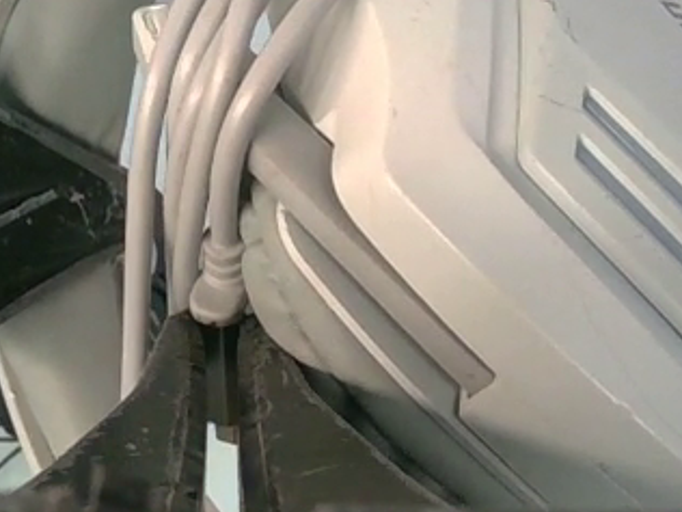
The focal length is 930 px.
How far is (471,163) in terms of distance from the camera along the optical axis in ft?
0.344

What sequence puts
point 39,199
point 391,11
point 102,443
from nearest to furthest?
1. point 102,443
2. point 391,11
3. point 39,199

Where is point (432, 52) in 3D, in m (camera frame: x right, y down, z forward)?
(0.010, -0.024, 0.111)

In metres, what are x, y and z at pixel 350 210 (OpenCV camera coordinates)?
(0.001, -0.005, 0.109)

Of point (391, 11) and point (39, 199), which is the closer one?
point (391, 11)

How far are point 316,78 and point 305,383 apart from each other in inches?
1.53

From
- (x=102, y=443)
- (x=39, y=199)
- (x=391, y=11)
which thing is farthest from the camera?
(x=39, y=199)

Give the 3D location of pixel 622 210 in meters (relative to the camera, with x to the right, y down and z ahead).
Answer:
(0.031, -0.005, 0.108)

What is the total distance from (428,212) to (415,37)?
2.3 centimetres

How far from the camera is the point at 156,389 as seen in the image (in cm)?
10.9

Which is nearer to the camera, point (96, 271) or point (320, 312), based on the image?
point (320, 312)

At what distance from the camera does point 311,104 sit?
0.395 ft

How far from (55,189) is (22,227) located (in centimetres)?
1.3

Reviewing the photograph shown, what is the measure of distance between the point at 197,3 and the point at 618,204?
59 millimetres

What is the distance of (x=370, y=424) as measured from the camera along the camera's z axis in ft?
0.391

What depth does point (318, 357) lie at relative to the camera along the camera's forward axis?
0.392 ft

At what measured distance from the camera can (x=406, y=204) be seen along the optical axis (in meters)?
0.103

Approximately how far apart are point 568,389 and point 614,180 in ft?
0.082

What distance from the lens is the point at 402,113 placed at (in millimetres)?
107

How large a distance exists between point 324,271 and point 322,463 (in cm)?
3.2

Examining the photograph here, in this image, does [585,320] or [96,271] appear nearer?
[585,320]

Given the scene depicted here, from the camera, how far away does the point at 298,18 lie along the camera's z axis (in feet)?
0.381

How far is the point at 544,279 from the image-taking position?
0.102 meters
